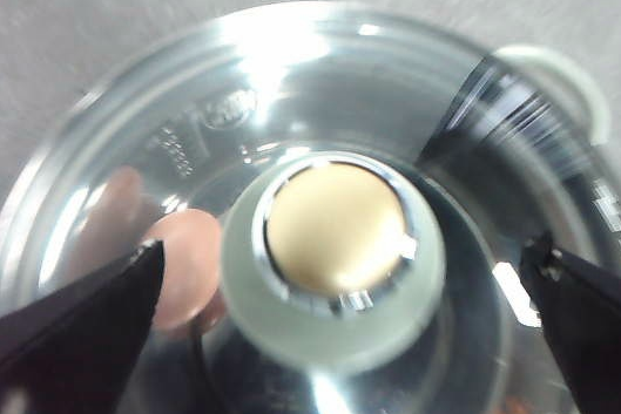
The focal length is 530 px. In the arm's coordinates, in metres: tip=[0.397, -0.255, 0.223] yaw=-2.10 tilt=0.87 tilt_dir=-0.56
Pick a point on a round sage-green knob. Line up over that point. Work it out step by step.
Round sage-green knob: pixel (332, 264)
Spot straight below the gripper: (342, 279)
Offset right in the image ≈ -0.003 m
Offset up in the image ≈ 0.004 m
Image right, in the arm's axes = (cos(yaw), sin(yaw)) = (cos(-2.10), sin(-2.10)) = (-0.505, -0.863)
Image up, in the arm's axes = (-sin(yaw), cos(yaw)) = (0.863, -0.505)
Move = offset right × image right + offset up × image up = -0.003 × (-0.505, -0.863) + 0.004 × (0.863, -0.505) = (0.005, 0.001) m
Target = tip + move = (0.397, -0.255) + (0.005, 0.001) = (0.402, -0.254) m
Distance to move = √(0.005² + 0.001²) = 0.005 m
Lined up before the move (within 0.02 m)? 0.005 < 0.02, so yes
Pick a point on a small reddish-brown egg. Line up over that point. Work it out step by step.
Small reddish-brown egg: pixel (190, 266)
Spot straight below the gripper: (342, 279)
Offset right in the image ≈ -0.072 m
Offset up in the image ≈ 0.036 m
Image right, in the arm's axes = (cos(yaw), sin(yaw)) = (cos(-2.10), sin(-2.10)) = (-0.505, -0.863)
Image up, in the arm's axes = (-sin(yaw), cos(yaw)) = (0.863, -0.505)
Move = offset right × image right + offset up × image up = -0.072 × (-0.505, -0.863) + 0.036 × (0.863, -0.505) = (0.067, 0.044) m
Target = tip + move = (0.397, -0.255) + (0.067, 0.044) = (0.464, -0.211) m
Distance to move = √(0.067² + 0.044²) = 0.080 m
Lined up before the move (within 0.02 m)? 0.080 ≥ 0.02, so no
